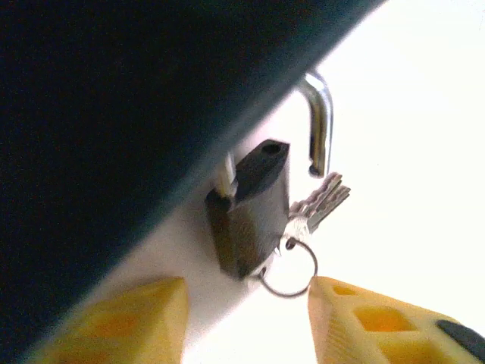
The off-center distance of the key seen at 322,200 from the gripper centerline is 2.9 centimeters to the right.
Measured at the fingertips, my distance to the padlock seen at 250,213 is 3.2 centimeters.
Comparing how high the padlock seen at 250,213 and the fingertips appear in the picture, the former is higher.
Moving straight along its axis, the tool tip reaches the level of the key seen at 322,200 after 3.2 centimeters.
